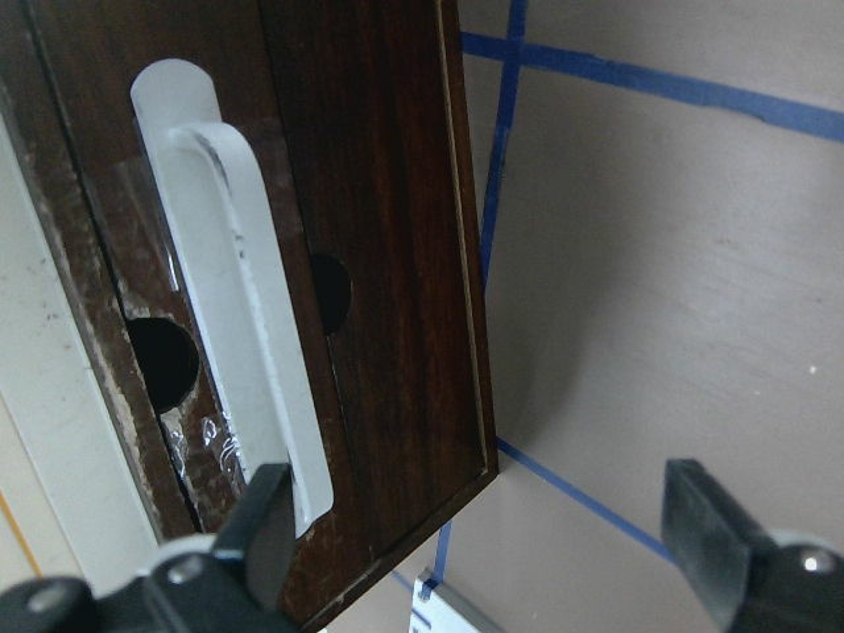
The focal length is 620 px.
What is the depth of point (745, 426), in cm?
28.3
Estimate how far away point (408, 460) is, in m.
0.339
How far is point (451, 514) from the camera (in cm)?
37.6
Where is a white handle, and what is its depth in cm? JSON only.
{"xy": [206, 172], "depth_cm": 19.8}
